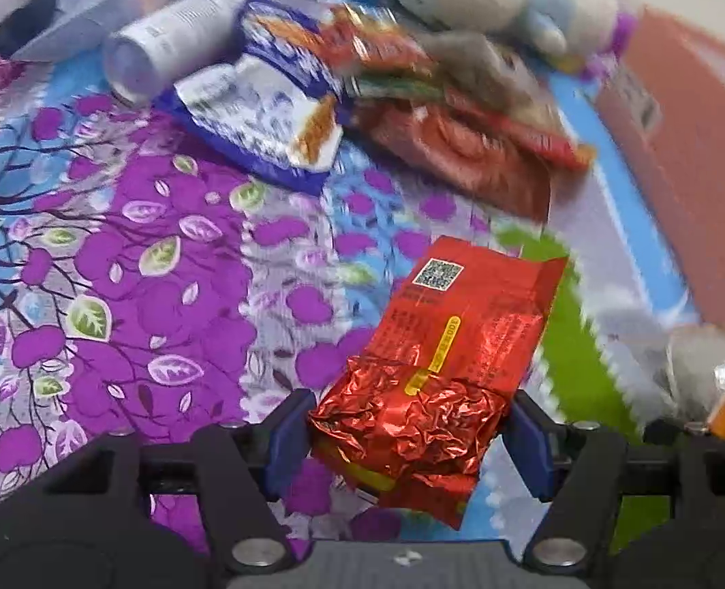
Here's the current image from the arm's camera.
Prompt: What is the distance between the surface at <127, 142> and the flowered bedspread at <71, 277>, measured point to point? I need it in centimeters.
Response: approximately 10.8 centimeters

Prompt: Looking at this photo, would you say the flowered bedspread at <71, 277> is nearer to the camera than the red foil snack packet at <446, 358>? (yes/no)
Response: no

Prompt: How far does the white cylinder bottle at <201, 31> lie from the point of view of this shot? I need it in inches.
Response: approximately 12.1 inches

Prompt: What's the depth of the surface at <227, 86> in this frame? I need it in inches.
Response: approximately 11.1 inches

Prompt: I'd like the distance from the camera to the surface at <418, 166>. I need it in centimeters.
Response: approximately 31.8 centimeters

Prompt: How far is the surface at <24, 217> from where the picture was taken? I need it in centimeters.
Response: approximately 21.9 centimeters

